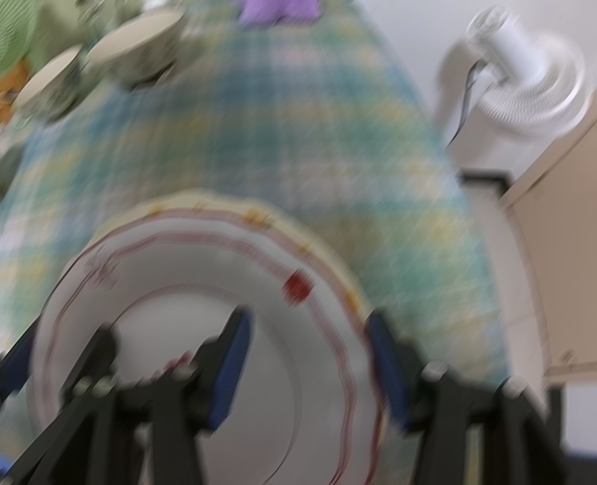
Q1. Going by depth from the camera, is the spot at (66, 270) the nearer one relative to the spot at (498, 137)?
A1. Yes.

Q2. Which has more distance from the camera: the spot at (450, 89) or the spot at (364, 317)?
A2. The spot at (450, 89), I'd say.

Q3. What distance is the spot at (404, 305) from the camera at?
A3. The camera is 17.0 cm from the spot at (404, 305).

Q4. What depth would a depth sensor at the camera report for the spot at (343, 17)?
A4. Approximately 33.7 cm.

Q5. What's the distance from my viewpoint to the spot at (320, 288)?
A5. Roughly 11.2 cm.

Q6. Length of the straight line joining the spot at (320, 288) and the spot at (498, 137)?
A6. About 106.9 cm.

